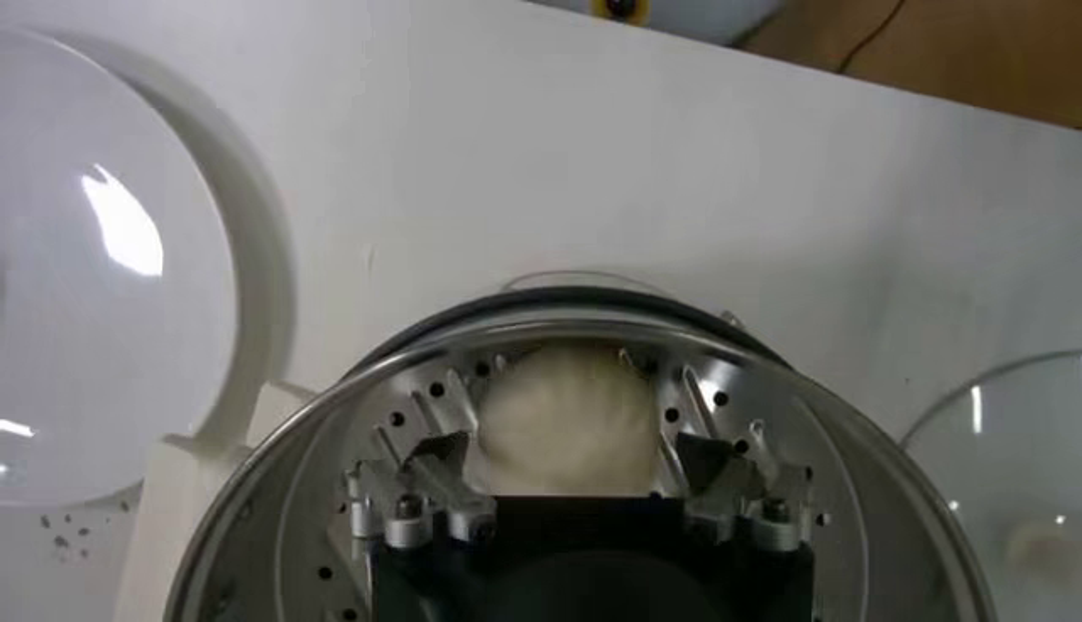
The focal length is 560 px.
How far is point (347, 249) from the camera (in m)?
0.384
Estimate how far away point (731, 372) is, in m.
0.243
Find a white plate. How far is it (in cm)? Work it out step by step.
Location: (119, 284)
Endpoints: (119, 80), (119, 487)
Apparent size = 487 - 80 = 407 px
Real size ≈ 27.9 cm
Distance = focal length * real size / apparent size = 560 * 27.9 / 407 = 38.4 cm
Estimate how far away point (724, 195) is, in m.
0.377
